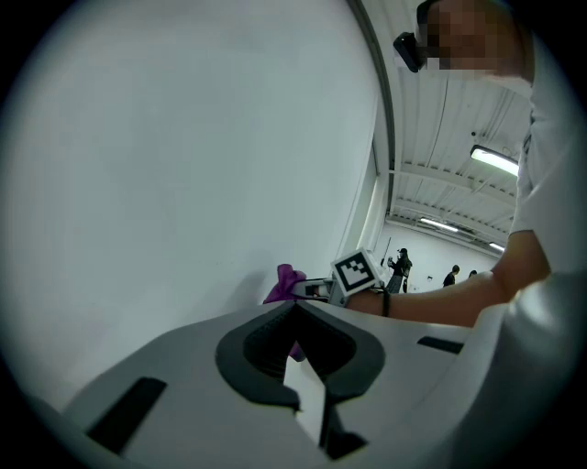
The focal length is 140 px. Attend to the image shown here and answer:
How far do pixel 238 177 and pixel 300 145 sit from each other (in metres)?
0.195

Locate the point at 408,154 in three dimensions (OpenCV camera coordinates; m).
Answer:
(2.172, -1.519, 1.969)

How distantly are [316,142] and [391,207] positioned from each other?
16.366 ft

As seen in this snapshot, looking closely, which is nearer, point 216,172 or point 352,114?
point 216,172

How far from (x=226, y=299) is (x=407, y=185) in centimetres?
432.1

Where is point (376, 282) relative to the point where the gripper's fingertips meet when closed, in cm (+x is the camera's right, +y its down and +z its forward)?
(12.2, 2.4, 8.3)

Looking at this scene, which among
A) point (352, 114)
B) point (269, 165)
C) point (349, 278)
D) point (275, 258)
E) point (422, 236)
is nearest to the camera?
point (349, 278)

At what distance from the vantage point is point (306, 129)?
0.314 m

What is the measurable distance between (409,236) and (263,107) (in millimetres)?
6148

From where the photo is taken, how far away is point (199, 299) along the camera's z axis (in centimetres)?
20.3

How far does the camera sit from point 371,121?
30.63 inches

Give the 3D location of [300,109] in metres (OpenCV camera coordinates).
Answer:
(0.015, -0.306, 0.272)

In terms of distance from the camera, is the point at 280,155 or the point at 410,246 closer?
the point at 280,155

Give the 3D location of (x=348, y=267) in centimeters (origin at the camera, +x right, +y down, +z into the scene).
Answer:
(9.0, 5.6, 22.0)

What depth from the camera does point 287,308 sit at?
95 millimetres

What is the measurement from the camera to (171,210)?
5.70 inches

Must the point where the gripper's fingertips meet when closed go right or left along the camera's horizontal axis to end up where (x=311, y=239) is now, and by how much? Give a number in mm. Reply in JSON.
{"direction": "right", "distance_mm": 52}

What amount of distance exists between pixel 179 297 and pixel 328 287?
0.257m

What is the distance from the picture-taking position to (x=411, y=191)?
309.4 centimetres

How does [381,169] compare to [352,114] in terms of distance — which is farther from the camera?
[381,169]

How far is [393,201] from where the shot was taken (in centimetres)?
363.6

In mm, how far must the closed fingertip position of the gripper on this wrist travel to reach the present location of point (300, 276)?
193

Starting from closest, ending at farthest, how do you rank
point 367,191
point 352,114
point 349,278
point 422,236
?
point 349,278
point 352,114
point 367,191
point 422,236

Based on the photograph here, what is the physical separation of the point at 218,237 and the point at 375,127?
225.6 cm

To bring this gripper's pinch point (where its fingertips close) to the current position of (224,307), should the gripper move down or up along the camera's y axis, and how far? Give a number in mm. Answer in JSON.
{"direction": "down", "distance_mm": 99}

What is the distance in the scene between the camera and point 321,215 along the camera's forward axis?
19.57 inches

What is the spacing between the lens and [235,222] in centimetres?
23.4
